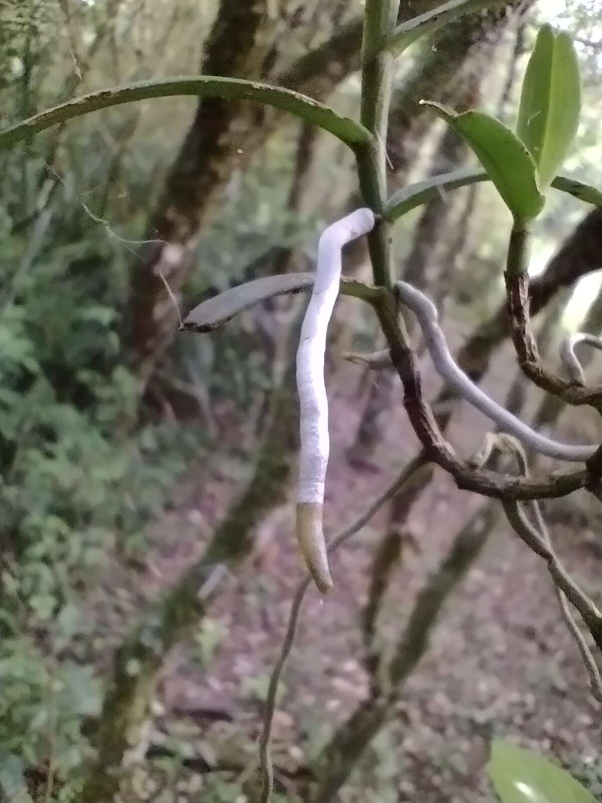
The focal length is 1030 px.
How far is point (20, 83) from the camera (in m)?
0.461
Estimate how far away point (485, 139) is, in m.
0.300
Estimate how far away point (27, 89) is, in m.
0.460
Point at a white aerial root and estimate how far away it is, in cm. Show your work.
Pixel: (316, 392)
Opposite edges: (316, 584), (332, 225)
Apparent size = √((332 − 316)² + (584 − 225)²) = 359 px
True size ≈ 9.3 cm
Distance = focal length × true size / apparent size = 1030 × 9.3 / 359 = 26.7 cm
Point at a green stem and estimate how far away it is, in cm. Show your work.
Pixel: (518, 251)
Opposite edges: (514, 276), (521, 227)
Apparent size = √((521 − 514)² + (276 − 227)²) = 49 px
True size ≈ 1.6 cm
Distance = focal length × true size / apparent size = 1030 × 1.6 / 49 = 33.6 cm
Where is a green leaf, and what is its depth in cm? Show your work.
Pixel: (258, 294)
Opposite edges: (184, 319), (368, 284)
Apparent size = √((368 − 184)² + (319 − 284)²) = 187 px
True size ≈ 6.2 cm
Distance = focal length × true size / apparent size = 1030 × 6.2 / 187 = 34.1 cm
